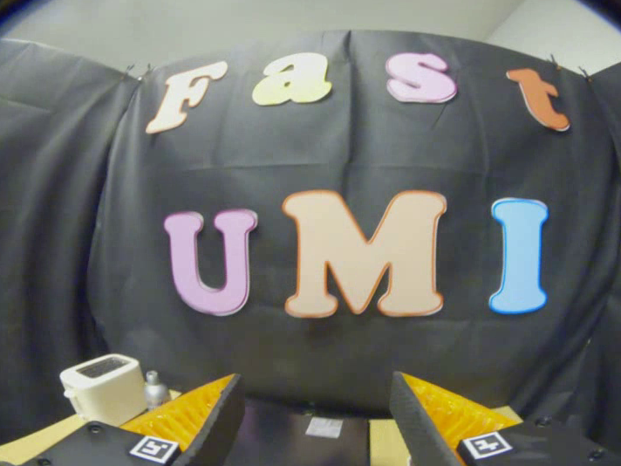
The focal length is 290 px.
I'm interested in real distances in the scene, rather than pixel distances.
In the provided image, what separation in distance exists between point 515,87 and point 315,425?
3.564ft

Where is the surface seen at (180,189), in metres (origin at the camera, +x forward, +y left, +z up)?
(0.753, 0.368, 0.149)

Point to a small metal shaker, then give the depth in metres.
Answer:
(154, 388), 0.437 metres

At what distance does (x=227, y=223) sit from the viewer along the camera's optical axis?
702 millimetres

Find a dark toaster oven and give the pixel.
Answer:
(296,458)

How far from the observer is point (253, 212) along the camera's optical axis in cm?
69.0

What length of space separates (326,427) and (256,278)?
43.0cm

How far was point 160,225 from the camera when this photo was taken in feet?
2.482

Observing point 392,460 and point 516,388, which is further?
point 516,388

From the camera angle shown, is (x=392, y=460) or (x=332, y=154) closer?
(x=392, y=460)

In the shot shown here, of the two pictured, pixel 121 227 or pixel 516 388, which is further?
pixel 121 227

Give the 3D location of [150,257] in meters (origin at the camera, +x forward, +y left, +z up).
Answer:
(0.756, 0.477, -0.071)

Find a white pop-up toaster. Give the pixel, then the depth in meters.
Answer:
(104, 387), 0.397 meters

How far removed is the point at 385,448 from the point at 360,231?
57.2 centimetres

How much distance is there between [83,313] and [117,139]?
714mm

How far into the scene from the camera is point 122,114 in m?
0.866

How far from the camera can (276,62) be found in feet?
2.501

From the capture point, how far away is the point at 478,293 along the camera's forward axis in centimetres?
56.5

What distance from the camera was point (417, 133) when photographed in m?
0.639

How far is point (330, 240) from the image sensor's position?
2.091 feet
